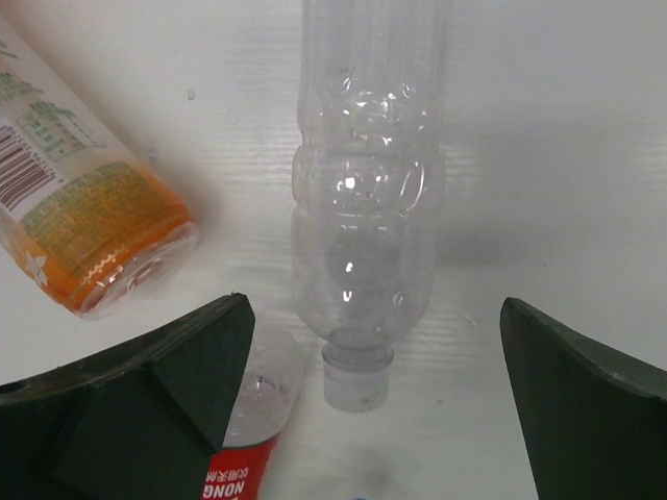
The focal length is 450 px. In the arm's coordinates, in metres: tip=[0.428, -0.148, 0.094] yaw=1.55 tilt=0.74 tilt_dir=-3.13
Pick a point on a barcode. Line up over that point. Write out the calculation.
Barcode: at (0, 158)
Going straight down, the gripper lands at: (386, 262)
Error right in the picture: about -0.142 m
Error up in the picture: about 0.049 m
Picture right, in the arm's axes = (cos(yaw), sin(yaw)) = (cos(1.55), sin(1.55)) = (0.021, 1.000)
Picture up, in the arm's axes = (-sin(yaw), cos(yaw)) = (-1.000, 0.021)
Move = error right * picture right + error up * picture up = -0.142 * (0.021, 1.000) + 0.049 * (-1.000, 0.021) = (-0.052, -0.141) m
New position = tip + move = (0.428, -0.148) + (-0.052, -0.141) = (0.376, -0.289) m
Distance to move = sqrt((-0.052)^2 + (-0.141)^2) = 0.150 m
Already lined up (within 0.02 m)? 0.150 >= 0.02, so no
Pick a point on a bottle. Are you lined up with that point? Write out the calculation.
Bottle: at (368, 164)
Going straight down, the gripper lands at: (386, 262)
Error right in the picture: about -0.009 m
Error up in the picture: about 0.050 m
Picture right, in the arm's axes = (cos(yaw), sin(yaw)) = (cos(1.55), sin(1.55)) = (0.021, 1.000)
Picture up, in the arm's axes = (-sin(yaw), cos(yaw)) = (-1.000, 0.021)
Move = error right * picture right + error up * picture up = -0.009 * (0.021, 1.000) + 0.050 * (-1.000, 0.021) = (-0.050, -0.008) m
New position = tip + move = (0.428, -0.148) + (-0.050, -0.008) = (0.378, -0.156) m
Distance to move = sqrt((-0.050)^2 + (-0.008)^2) = 0.051 m
Lined up (within 0.02 m)? 0.051 >= 0.02, so no
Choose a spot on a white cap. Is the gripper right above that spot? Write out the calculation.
White cap: at (355, 390)
Going straight down, the gripper lands at: (386, 262)
Error right in the picture: about -0.017 m
Error up in the picture: about -0.070 m
Picture right, in the arm's axes = (cos(yaw), sin(yaw)) = (cos(1.55), sin(1.55)) = (0.021, 1.000)
Picture up, in the arm's axes = (-sin(yaw), cos(yaw)) = (-1.000, 0.021)
Move = error right * picture right + error up * picture up = -0.017 * (0.021, 1.000) + (-0.070) * (-1.000, 0.021) = (0.070, -0.018) m
New position = tip + move = (0.428, -0.148) + (0.070, -0.018) = (0.498, -0.166) m
Distance to move = sqrt(0.070^2 + (-0.018)^2) = 0.072 m
Lined up (within 0.02 m)? 0.072 >= 0.02, so no
